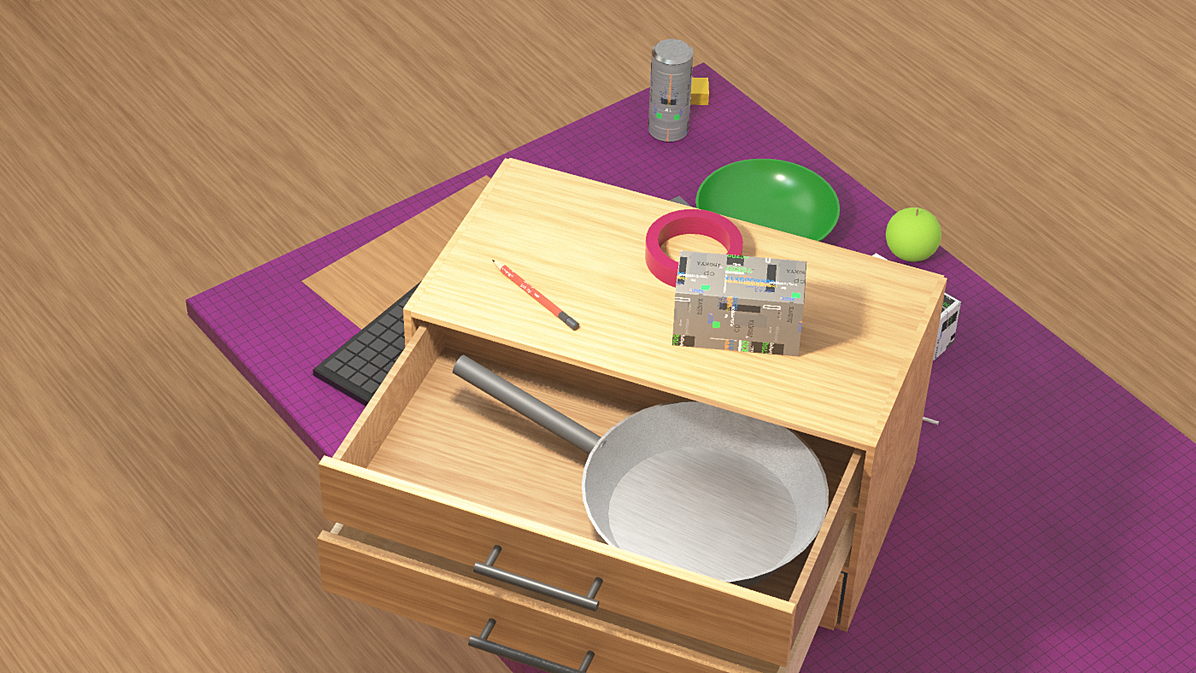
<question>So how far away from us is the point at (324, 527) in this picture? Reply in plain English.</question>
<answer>3.29 metres.</answer>
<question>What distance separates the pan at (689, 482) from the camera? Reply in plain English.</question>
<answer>About 2.24 metres from the camera.</answer>
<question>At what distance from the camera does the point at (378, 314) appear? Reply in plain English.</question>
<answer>I'd say 2.70 metres.</answer>
